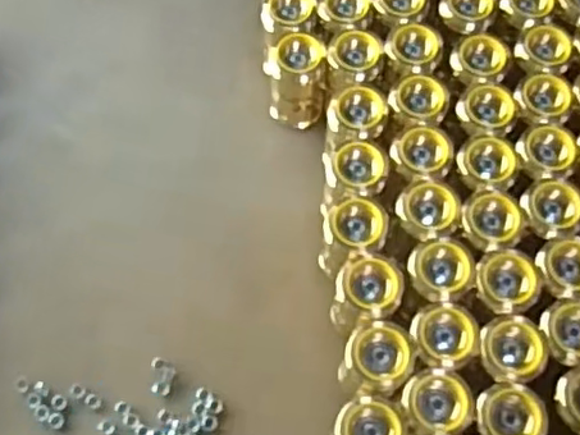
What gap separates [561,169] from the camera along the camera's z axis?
1.315ft

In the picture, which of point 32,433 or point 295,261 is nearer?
point 32,433

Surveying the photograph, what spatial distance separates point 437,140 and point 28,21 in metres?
0.281

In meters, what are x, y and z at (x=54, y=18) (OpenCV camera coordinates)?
(-0.156, -0.132, 0.499)

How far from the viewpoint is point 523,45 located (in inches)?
16.65

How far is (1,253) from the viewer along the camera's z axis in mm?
434

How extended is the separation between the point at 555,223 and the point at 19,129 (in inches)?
12.23

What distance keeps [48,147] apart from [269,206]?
13.7cm

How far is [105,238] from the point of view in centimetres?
43.9

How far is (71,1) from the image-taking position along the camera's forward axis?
0.505m

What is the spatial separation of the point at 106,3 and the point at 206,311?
8.79 inches

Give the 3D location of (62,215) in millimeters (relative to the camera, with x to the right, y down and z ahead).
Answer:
(-132, -1, 441)

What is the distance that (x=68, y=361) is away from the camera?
410mm

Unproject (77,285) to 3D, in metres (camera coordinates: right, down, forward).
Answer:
(-0.119, 0.038, 0.428)

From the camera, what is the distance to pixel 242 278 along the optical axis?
1.437 ft

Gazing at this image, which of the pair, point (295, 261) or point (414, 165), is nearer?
point (414, 165)

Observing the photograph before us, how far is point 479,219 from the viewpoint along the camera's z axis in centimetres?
38.9

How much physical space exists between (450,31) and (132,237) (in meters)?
0.218

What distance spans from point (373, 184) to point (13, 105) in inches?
9.00

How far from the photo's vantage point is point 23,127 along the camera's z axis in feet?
1.500
